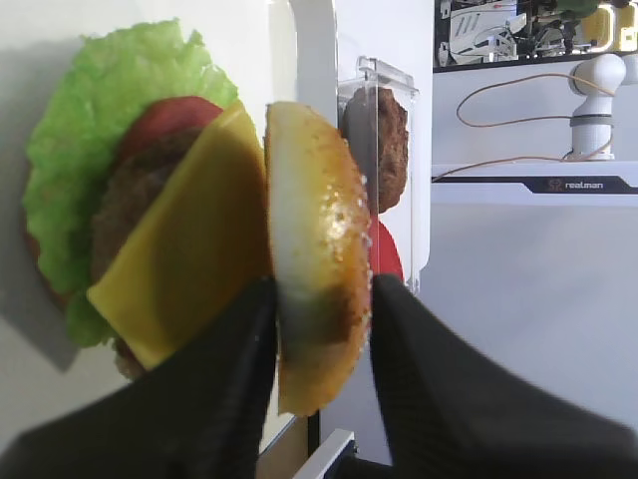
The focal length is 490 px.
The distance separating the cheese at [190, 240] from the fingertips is 4.4 centimetres.
